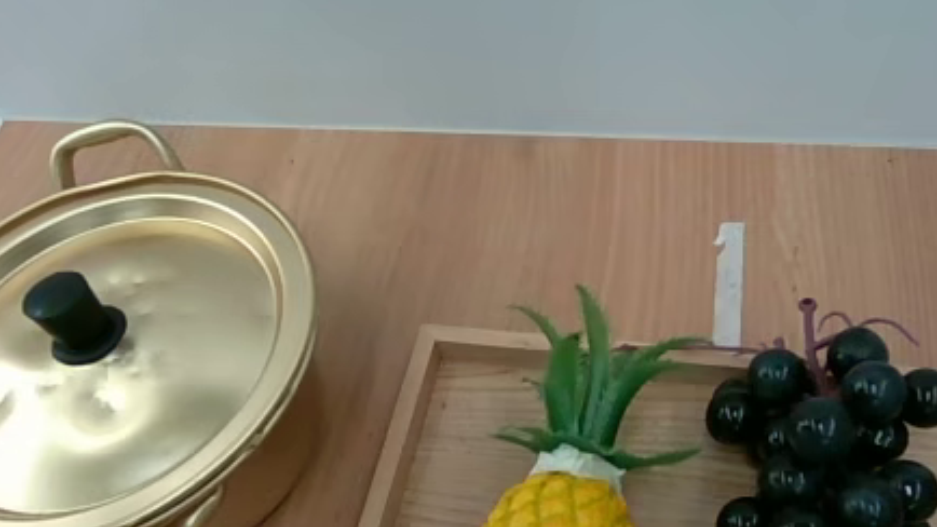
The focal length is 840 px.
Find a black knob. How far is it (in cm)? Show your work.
Pixel: (61, 305)
Endpoints: (49, 277), (102, 356)
Size in the image = √((102 − 49)² + (356 − 277)²) = 95 px
Actual size ≈ 3.2 cm
Distance from the camera = focal length × actual size / size in the image = 840 × 3.2 / 95 = 28.3 cm
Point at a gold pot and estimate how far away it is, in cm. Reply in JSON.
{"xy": [80, 404], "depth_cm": 29.2}
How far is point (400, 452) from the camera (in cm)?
32.7
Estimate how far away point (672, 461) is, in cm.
29.0
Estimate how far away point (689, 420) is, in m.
0.34
